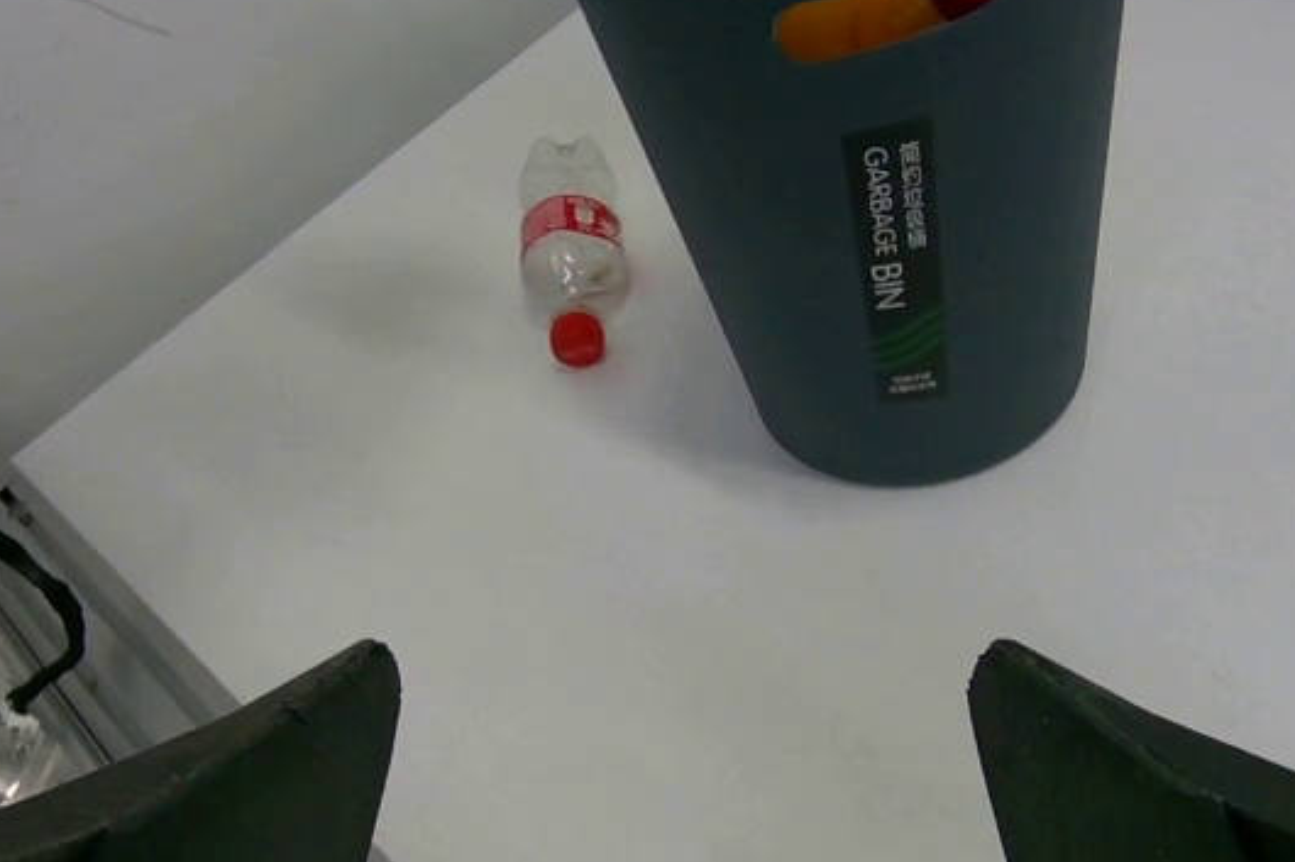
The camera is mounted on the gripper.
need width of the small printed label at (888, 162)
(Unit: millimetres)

26 mm

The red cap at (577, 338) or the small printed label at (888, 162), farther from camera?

the red cap

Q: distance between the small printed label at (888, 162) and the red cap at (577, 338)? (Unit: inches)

9.8 in

